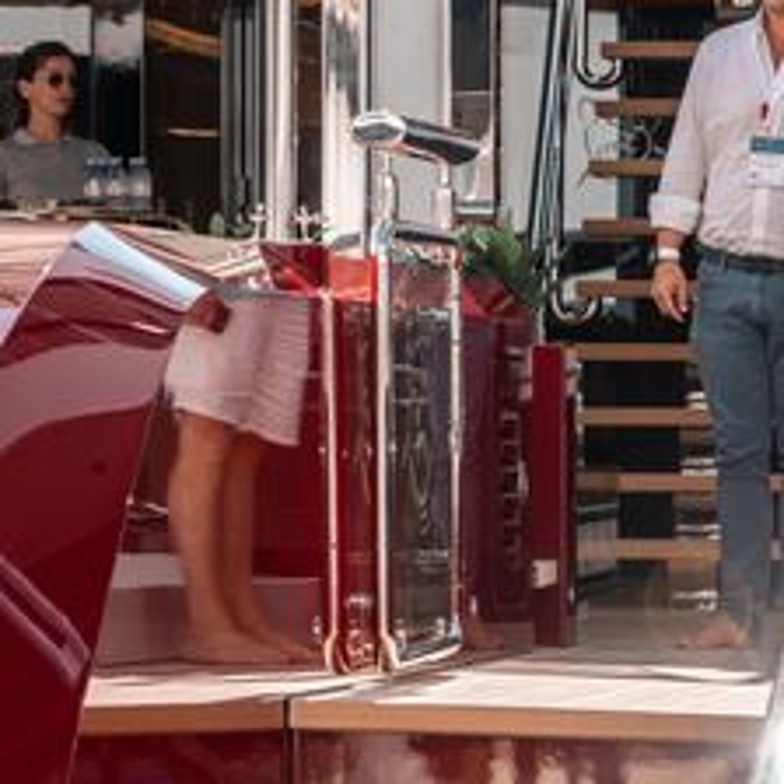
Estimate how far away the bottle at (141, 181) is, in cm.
1447.7
